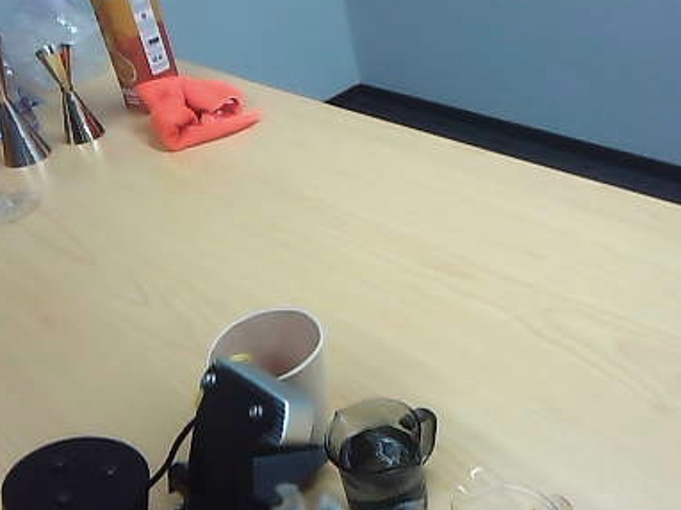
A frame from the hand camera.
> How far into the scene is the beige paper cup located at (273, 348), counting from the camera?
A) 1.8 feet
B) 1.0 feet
A)
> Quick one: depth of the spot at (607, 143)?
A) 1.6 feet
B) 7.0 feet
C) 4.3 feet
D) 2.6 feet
B)
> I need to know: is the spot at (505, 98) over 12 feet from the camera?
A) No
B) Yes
A)
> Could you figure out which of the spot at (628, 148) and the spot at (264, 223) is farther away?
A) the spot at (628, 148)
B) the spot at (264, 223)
A)
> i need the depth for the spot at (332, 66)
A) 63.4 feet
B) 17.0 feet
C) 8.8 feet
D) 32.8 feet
C)
